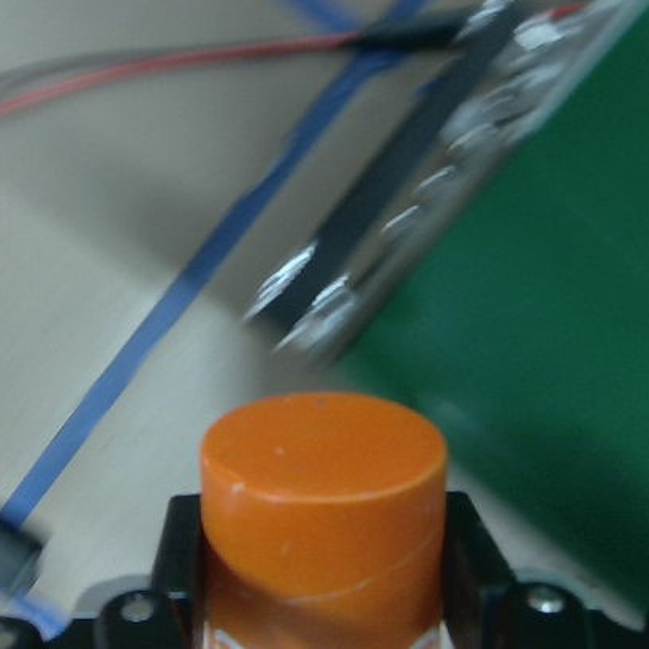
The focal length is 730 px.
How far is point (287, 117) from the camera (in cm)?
27.0
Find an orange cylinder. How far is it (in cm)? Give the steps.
Position in the image: (323, 483)
Edges: (203, 520), (442, 520)
Span in the image = 442 - 203 = 239 px
Actual span ≈ 4.0 cm
Distance = focal length · actual span / span in the image = 730 · 4.0 / 239 = 12.2 cm
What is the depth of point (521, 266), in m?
0.20
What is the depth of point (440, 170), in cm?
20.9
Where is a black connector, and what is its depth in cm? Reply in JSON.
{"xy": [3, 553], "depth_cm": 28.8}
